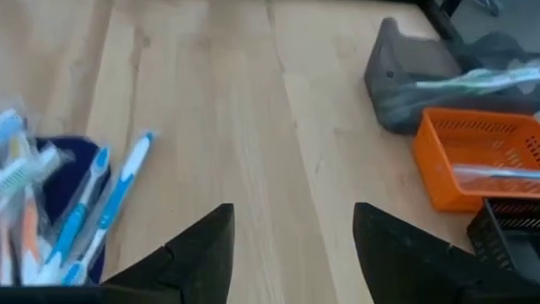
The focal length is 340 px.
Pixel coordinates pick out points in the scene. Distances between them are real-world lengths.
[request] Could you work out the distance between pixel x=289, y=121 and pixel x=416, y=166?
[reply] 161 mm
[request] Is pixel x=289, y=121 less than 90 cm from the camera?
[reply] Yes
